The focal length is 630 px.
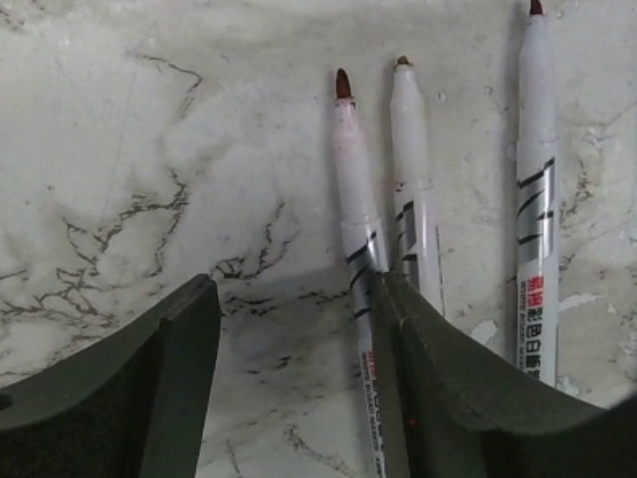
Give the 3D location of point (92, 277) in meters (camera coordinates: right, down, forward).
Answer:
(-0.056, 0.009, 0.157)

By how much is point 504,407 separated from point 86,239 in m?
0.11

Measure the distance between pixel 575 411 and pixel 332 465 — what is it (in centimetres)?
11.9

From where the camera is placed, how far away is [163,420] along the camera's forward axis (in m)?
0.09

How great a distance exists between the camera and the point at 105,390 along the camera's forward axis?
0.08 m

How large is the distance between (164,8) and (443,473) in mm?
117

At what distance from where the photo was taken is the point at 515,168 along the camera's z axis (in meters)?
0.16

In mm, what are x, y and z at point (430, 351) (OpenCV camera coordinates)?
(17, 17, 95)

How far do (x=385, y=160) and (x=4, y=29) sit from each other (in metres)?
0.09

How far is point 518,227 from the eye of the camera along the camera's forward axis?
0.517 feet

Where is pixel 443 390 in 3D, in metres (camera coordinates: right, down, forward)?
(0.016, 0.019, 0.079)

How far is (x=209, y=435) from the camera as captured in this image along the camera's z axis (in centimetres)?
17.1

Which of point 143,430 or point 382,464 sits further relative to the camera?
point 382,464

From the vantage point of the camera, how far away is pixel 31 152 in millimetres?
147

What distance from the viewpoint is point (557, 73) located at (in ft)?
0.50

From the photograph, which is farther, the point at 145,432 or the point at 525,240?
the point at 525,240

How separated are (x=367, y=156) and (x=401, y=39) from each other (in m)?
0.03

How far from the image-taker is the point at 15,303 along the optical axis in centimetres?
15.6

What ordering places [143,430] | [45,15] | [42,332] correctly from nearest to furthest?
[143,430], [45,15], [42,332]

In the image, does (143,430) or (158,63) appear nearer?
(143,430)

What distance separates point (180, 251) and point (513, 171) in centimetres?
8.6

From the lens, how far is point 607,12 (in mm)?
150

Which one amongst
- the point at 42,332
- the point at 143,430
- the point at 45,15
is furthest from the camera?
the point at 42,332
